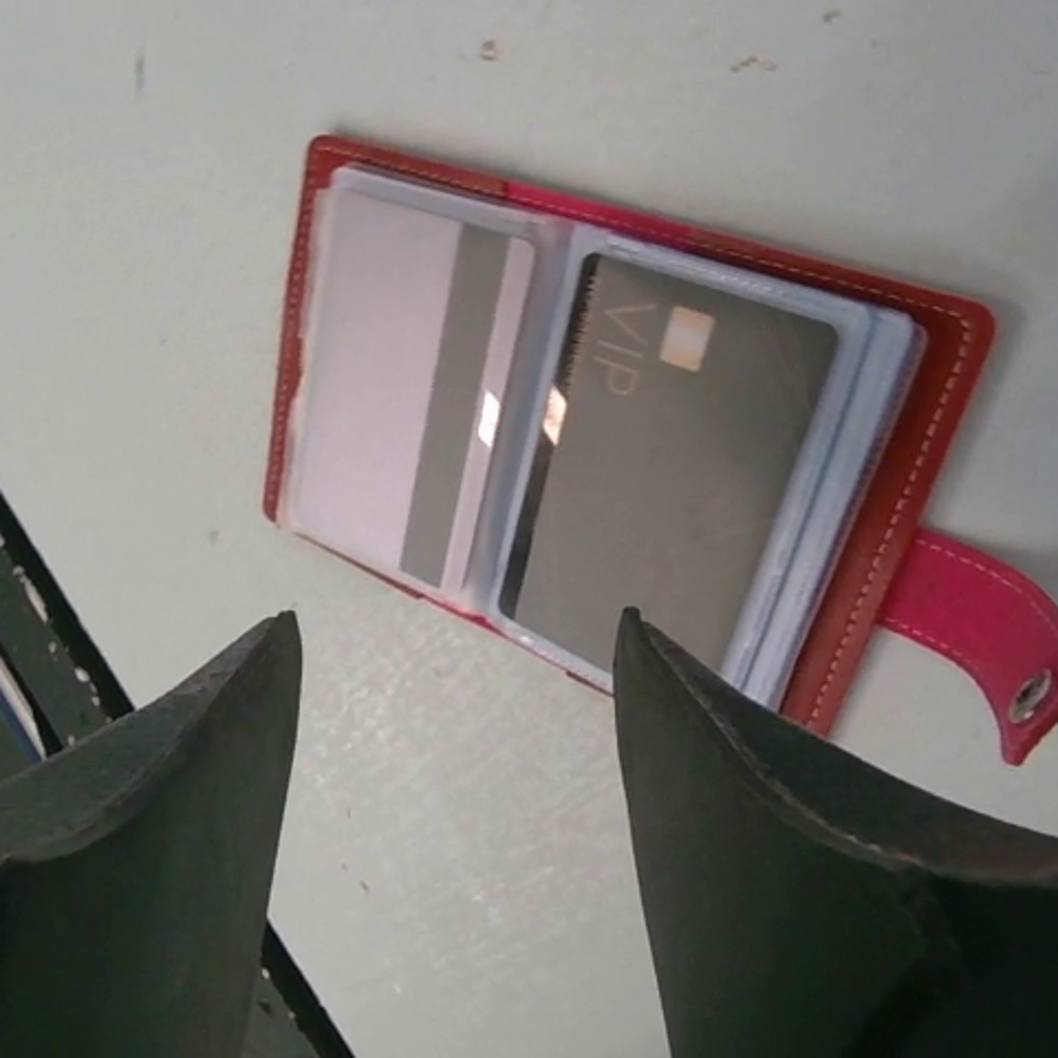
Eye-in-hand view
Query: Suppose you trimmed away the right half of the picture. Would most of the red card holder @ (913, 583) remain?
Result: no
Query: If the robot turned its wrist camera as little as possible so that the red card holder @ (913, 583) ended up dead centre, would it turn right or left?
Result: right
